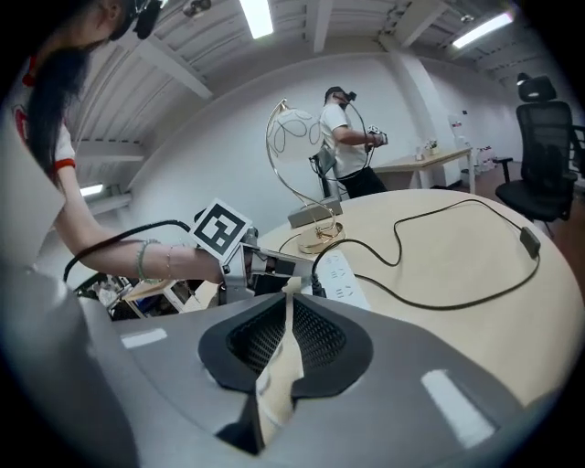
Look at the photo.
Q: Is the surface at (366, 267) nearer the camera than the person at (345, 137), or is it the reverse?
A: The surface at (366, 267)
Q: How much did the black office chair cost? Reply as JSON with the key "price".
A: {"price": "can't tell from the photo"}
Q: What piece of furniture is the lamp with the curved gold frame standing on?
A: The round table
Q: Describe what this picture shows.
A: A wide-angle view of a white-walled room shows two people wearing head-mounted gear, one of them reaching in with a device bearing a black-and-white square marker, near a round table with a lamp, a power strip and a black cable.
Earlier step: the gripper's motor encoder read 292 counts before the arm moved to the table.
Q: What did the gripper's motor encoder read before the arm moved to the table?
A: The encoder read 292 counts.
